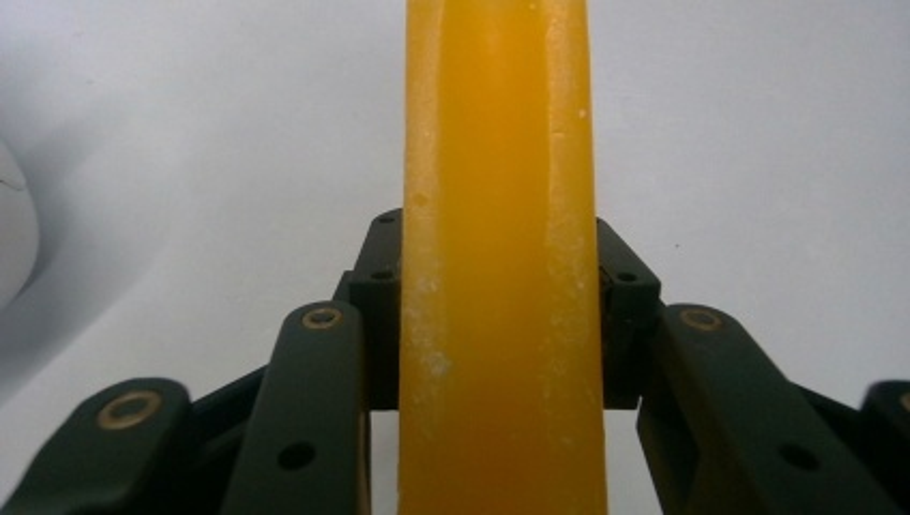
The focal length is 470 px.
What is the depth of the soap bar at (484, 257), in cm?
7.8
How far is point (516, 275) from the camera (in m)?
0.074
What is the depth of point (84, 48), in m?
0.190
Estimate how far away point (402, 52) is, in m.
0.198
